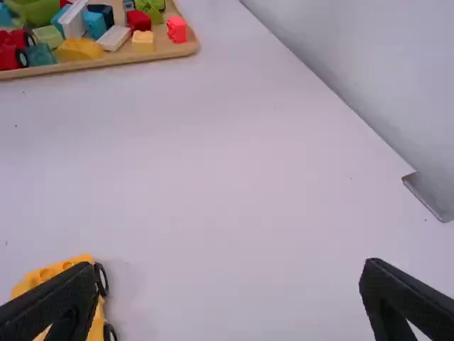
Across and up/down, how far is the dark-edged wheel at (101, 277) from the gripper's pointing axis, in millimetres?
It's 101 millimetres to the left and 96 millimetres down.
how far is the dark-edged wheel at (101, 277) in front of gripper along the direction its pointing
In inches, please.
3.6 inches forward.
